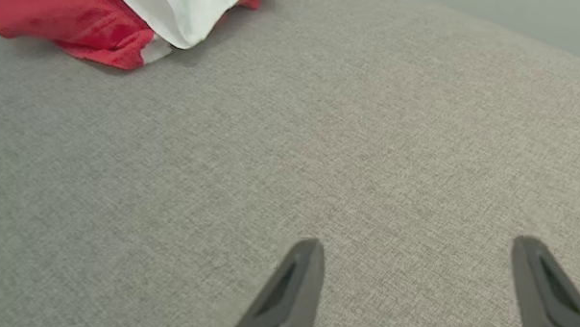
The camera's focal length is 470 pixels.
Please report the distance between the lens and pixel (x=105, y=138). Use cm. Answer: 29.3
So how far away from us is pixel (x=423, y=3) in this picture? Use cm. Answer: 44.4
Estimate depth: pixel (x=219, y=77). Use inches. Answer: 13.0
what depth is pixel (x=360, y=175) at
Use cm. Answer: 25.0
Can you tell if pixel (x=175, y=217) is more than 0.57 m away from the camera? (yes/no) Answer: no
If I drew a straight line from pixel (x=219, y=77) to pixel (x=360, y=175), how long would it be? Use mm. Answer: 129
